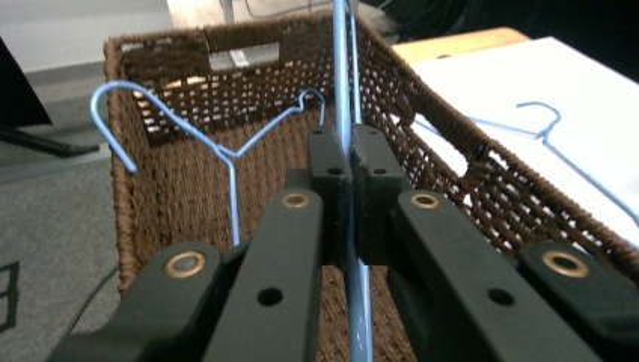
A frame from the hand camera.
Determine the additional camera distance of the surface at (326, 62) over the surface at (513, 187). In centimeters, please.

The surface at (326, 62) sits 16.8 centimetres further back.

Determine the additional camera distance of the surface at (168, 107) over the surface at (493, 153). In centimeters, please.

The surface at (168, 107) sits 9.7 centimetres further back.

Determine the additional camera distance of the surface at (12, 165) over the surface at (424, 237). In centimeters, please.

The surface at (12, 165) sits 106.0 centimetres further back.

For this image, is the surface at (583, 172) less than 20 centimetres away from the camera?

No.

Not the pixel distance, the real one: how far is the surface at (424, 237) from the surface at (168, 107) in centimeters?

They're about 35.5 centimetres apart.

